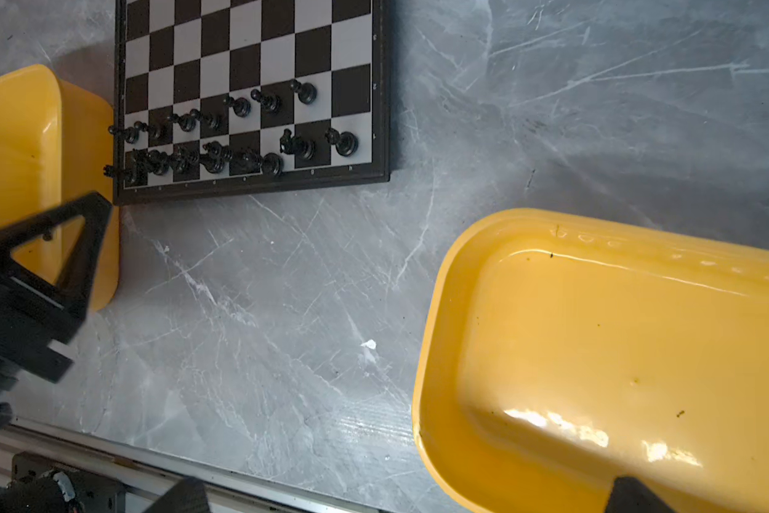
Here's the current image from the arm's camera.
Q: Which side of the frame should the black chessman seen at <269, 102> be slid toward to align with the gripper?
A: right
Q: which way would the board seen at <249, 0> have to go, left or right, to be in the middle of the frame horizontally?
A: right
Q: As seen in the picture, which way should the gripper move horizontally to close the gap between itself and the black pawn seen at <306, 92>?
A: left
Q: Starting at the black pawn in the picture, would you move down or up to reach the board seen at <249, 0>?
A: up
